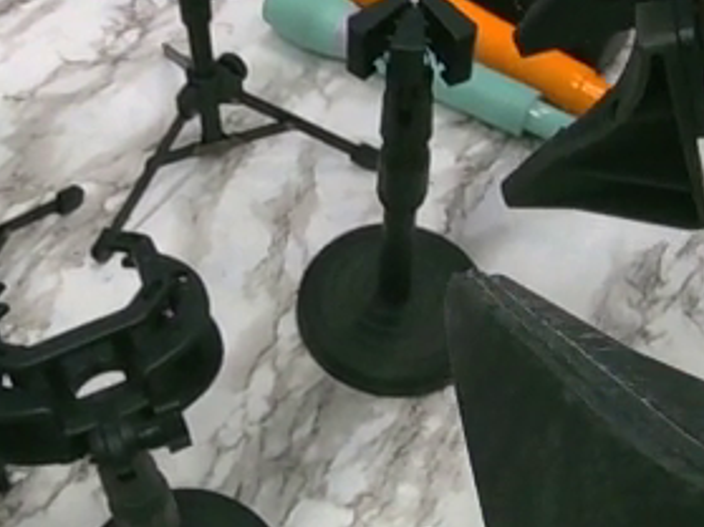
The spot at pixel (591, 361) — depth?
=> Approximately 10.9 centimeters
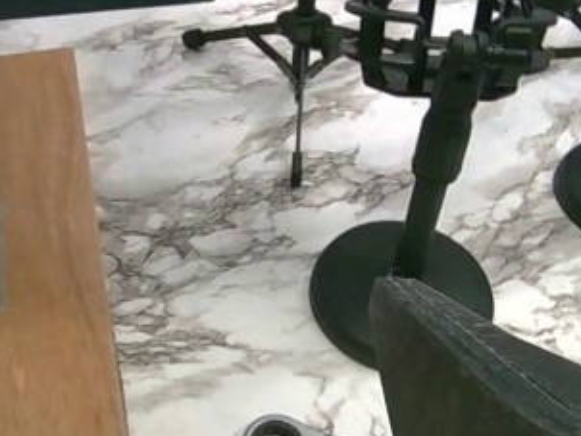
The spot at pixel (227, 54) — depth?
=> Approximately 65.0 centimeters
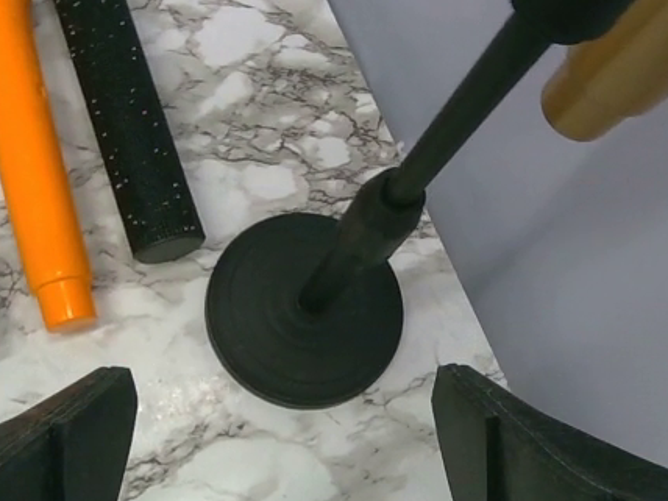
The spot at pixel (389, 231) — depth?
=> Approximately 21.3 centimeters
